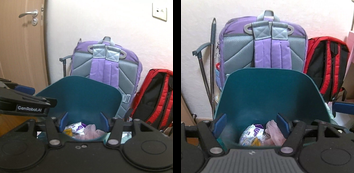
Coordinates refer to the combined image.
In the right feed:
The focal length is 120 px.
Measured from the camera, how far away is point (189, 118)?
0.665m

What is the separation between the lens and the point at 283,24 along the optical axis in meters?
0.327

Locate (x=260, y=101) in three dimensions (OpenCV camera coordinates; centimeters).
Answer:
(-2.4, 4.8, 39.6)

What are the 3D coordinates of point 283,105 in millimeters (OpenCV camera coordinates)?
(54, 64, 404)

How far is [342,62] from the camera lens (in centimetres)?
53.7

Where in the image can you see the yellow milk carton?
[255, 142]

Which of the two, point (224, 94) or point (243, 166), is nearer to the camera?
point (243, 166)

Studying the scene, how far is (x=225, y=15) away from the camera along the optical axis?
0.426 meters

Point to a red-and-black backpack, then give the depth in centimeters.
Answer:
(327, 62), 52.4 centimeters

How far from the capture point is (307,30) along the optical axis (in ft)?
1.677

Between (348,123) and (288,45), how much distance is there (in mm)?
696

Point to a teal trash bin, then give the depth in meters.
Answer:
[269,91], 0.381 meters

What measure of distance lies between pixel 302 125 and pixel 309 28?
0.543 metres

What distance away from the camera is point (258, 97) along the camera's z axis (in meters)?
0.389

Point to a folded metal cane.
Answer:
[212, 62]

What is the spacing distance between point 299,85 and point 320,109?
11.7 centimetres

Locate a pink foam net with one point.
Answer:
[274, 132]

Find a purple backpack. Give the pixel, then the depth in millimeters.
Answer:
[264, 46], 347 millimeters

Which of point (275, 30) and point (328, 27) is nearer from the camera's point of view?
point (275, 30)

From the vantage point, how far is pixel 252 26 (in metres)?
0.315

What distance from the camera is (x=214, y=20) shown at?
16.71 inches

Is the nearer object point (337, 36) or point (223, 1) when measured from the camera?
point (223, 1)
